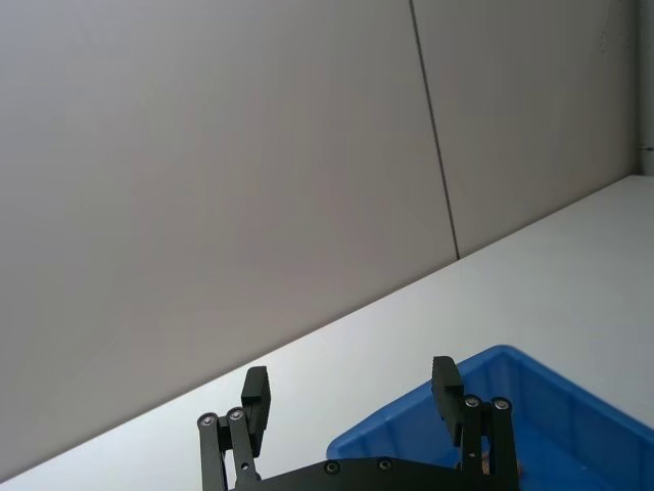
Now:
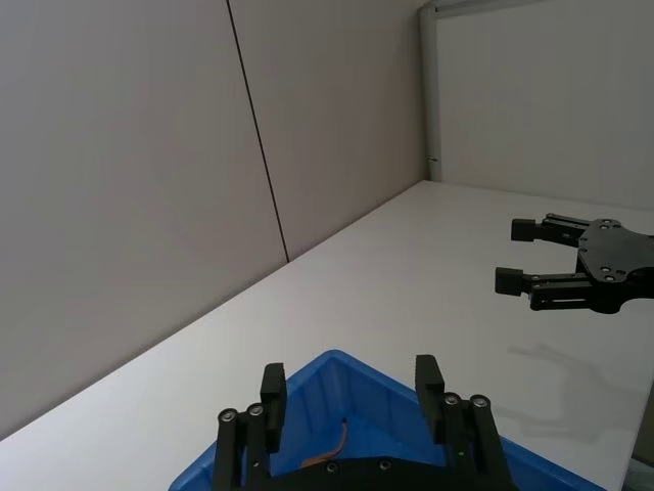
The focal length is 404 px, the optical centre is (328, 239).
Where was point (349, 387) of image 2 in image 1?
[522, 389]
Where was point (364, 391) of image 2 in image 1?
[540, 396]
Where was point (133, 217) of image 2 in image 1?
[314, 205]
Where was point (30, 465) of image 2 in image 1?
[227, 405]
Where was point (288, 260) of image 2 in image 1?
[459, 257]
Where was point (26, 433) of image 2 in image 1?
[225, 380]
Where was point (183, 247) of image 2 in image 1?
[356, 235]
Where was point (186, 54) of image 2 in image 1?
[366, 53]
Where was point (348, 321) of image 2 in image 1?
[525, 324]
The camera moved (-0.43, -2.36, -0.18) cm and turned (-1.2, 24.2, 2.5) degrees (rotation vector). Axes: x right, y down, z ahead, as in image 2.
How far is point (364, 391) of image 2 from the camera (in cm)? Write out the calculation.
Same point in image 1: (540, 396)
Lens distortion: small
Without the rotation = (540, 396) rotated by (1.2, -24.2, -2.5) degrees = (357, 364)
Parallax in y = 364 - 391 = -27 px
Pixels from centre = 364 - 239 = 125 px
Depth = (focal length · move down - pixels from centre · move ahead) / parallax = (404 · (-2.36) - 125 · (-0.18)) / (-27) = (-953.44 - (-22.5)) / (-27) = -930.94 / (-27) = 34.5 cm
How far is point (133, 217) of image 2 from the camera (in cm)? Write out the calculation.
Same point in image 1: (314, 205)
Lens distortion: small
Without the rotation = (314, 205) rotated by (1.2, -24.2, -2.5) degrees = (127, 197)
Parallax in y = 197 - 217 = -20 px
Pixels from centre = 197 - 239 = -42 px
Depth = (focal length · move down - pixels from centre · move ahead) / parallax = (404 · (-2.36) - (-42) · (-0.18)) / (-20) = (-953.44 - 7.56) / (-20) = -961 / (-20) = 48.0 cm
